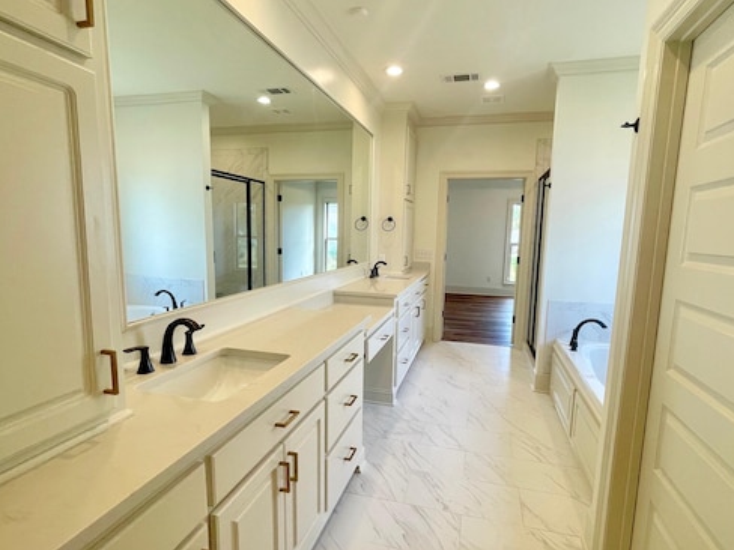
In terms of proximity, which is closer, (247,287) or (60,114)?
(60,114)

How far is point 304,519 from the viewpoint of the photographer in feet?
4.94

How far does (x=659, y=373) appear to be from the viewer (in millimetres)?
1325

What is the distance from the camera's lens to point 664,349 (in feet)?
4.28

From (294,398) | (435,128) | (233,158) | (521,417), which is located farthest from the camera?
(435,128)

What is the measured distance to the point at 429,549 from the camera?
5.61 ft

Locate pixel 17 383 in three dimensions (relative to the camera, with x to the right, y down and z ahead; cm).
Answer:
(-68, 22, 80)

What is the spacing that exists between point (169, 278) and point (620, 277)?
5.85ft

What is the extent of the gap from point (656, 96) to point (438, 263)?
11.6ft

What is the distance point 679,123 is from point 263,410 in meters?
1.64

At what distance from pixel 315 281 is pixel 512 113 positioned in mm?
3053

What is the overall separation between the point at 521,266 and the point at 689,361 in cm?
347

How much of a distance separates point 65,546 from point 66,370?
0.40 m

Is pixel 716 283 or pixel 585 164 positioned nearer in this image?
pixel 716 283

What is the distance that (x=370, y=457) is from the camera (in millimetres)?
2407

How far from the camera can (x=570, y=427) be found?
2.58 metres

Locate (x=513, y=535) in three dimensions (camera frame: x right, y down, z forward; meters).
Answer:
(0.69, 1.23, 1.78)

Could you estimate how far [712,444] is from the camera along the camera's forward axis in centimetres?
101

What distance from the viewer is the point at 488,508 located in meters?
1.96

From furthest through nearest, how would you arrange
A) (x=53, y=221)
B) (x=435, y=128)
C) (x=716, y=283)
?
1. (x=435, y=128)
2. (x=716, y=283)
3. (x=53, y=221)

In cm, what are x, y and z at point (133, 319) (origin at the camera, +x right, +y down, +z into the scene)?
(-82, 16, 144)

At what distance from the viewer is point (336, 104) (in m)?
3.02

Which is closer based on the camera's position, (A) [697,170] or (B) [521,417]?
(A) [697,170]
